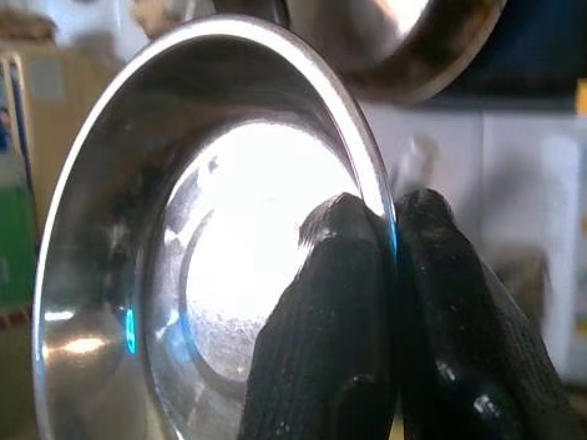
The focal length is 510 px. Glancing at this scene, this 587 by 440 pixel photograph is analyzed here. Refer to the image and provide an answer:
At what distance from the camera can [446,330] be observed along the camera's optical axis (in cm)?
6.1

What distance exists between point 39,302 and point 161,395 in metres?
0.055

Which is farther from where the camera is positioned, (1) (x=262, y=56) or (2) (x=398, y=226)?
(1) (x=262, y=56)

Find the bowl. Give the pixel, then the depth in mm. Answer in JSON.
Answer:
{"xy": [185, 269], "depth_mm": 190}

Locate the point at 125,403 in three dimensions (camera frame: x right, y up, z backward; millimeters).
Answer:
(-60, -65, -189)

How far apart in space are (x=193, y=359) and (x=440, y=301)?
0.135m

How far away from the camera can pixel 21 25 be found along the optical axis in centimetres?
72.2

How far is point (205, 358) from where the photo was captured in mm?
179

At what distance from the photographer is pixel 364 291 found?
0.223 ft

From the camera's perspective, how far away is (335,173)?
14.2 centimetres

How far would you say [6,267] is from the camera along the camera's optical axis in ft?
1.891

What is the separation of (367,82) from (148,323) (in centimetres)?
33.1

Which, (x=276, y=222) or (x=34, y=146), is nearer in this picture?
(x=276, y=222)

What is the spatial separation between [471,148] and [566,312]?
180mm

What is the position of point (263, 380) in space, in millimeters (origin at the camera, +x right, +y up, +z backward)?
(-3, -19, -62)

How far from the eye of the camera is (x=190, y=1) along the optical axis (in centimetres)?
40.7

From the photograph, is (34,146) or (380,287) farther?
(34,146)

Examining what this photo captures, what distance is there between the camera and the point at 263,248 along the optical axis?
0.164m
